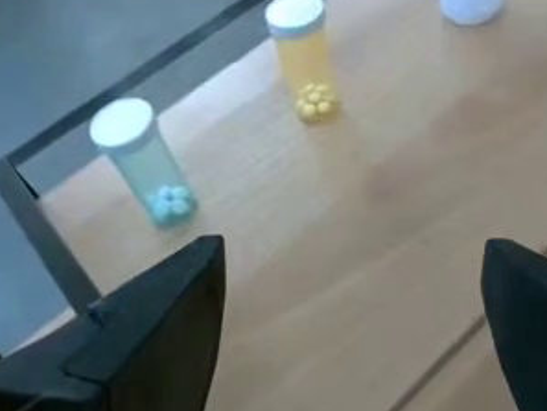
Work out how far the spot at pixel [360, 395] is from the camera's viewpoint. In centimetres, please.
Answer: 21.9 cm
Ranking the spot at pixel [516, 225] and the spot at pixel [337, 93] by distance from the camera, which comes out farther?
Answer: The spot at pixel [337, 93]
How far does the spot at pixel [465, 113] lie from the point of view of this shot (centimetres)?
Answer: 28.2 cm
Need the farther of the spot at pixel [91, 32] and the spot at pixel [540, 6] from the camera.
Answer: The spot at pixel [91, 32]
Guess how far the spot at pixel [151, 32] is from the lens. In centimetres, please.
Answer: 205.7 cm
Straight-line distance, the spot at pixel [91, 32] to the spot at pixel [337, 93] (centimetres)?
Answer: 203.4 cm
